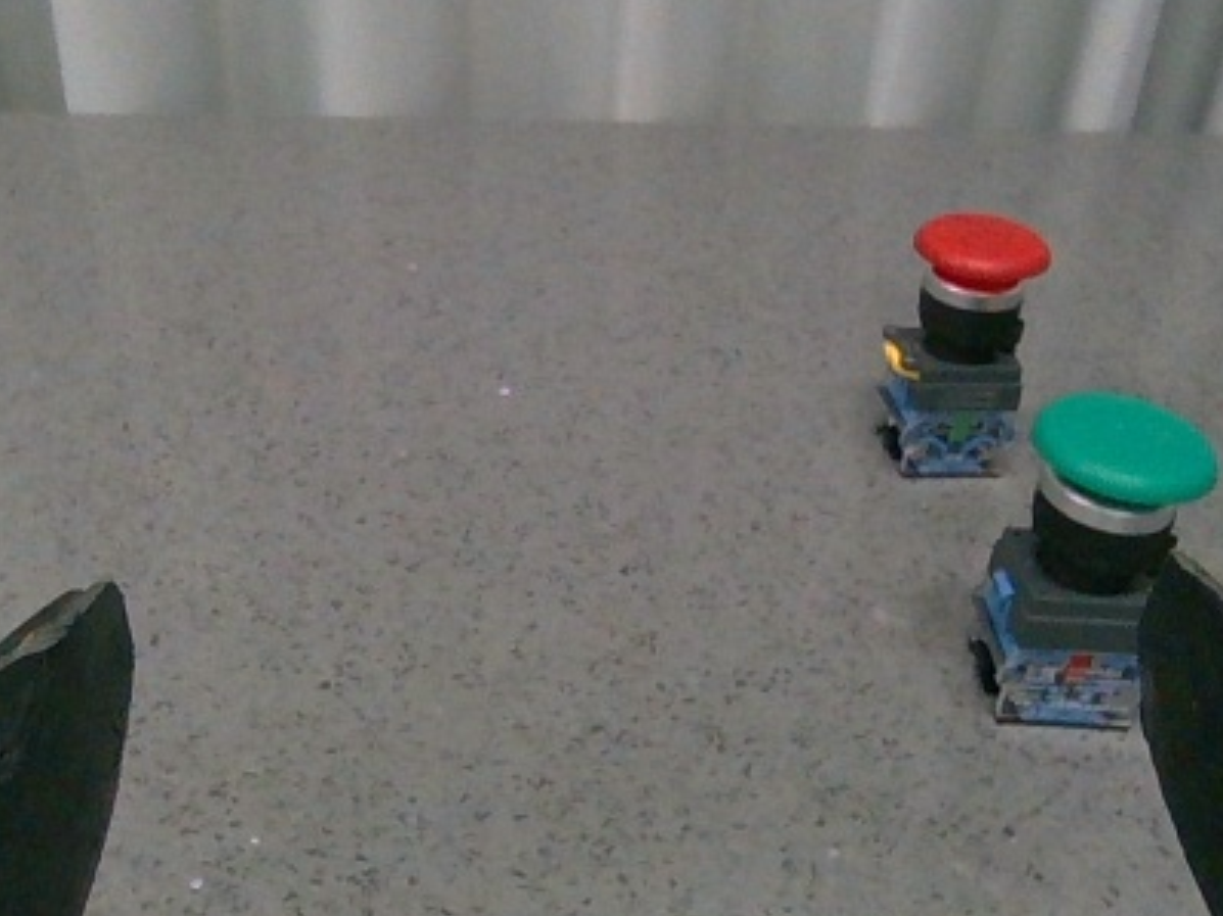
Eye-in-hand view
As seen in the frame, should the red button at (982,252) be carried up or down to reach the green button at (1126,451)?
down
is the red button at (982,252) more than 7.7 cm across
no
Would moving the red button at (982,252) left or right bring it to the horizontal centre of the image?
left
